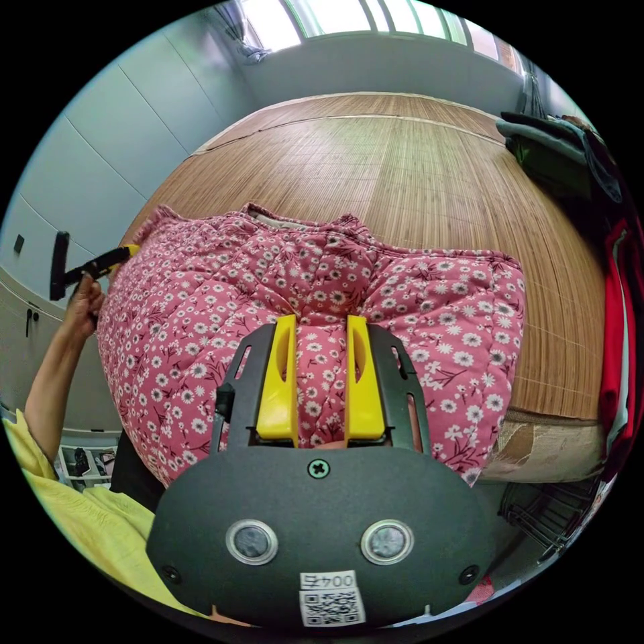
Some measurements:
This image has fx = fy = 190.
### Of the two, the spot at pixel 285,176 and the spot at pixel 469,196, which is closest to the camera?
the spot at pixel 469,196

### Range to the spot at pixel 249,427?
6.0 cm

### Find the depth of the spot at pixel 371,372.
8.0 cm

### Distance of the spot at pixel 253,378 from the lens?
7.7 cm

